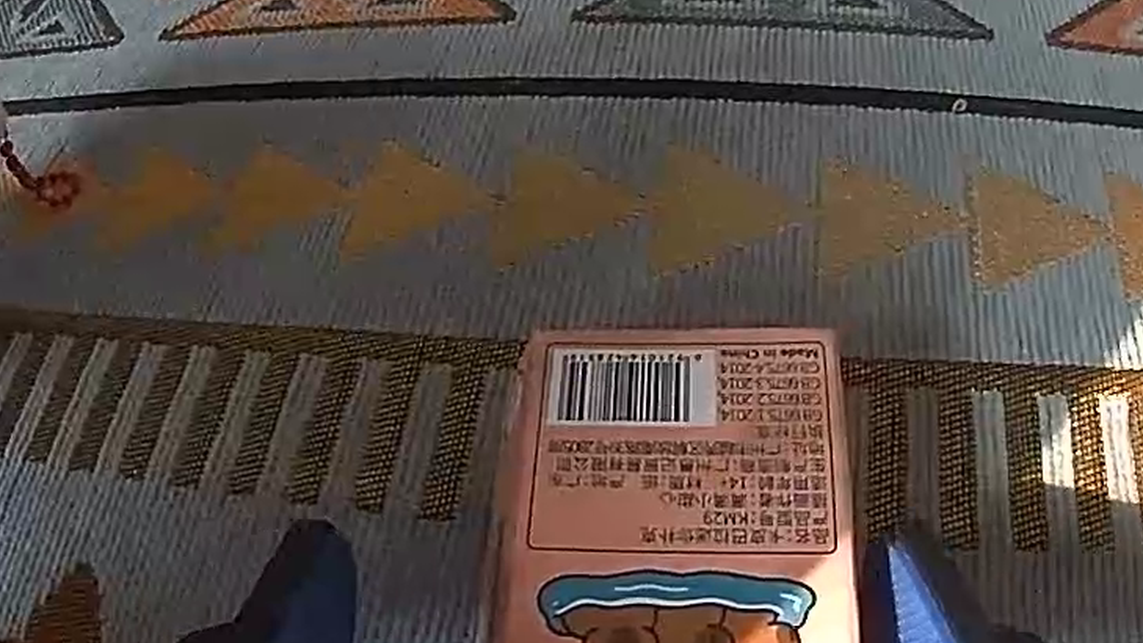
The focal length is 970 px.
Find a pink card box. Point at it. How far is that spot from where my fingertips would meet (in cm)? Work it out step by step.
Where the fingertips would meet: pixel (609, 555), depth ≈ 12.9 cm
Pink card box: pixel (678, 559), depth ≈ 10.8 cm
Ahead = object depth - fingertip depth = 10.8 - 12.9 = -2.1 cm
Right of the fingertips ≈ 0.8 cm
Down from the fingertips ≈ -0.5 cm
Distance = sqrt(ahead^2 + right^2 + down^2) = sqrt((-2.1)^2 + 0.8^2 + (-0.5)^2) = 2.3 cm
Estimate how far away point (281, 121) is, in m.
0.188
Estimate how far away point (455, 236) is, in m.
0.166
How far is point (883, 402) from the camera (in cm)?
14.0
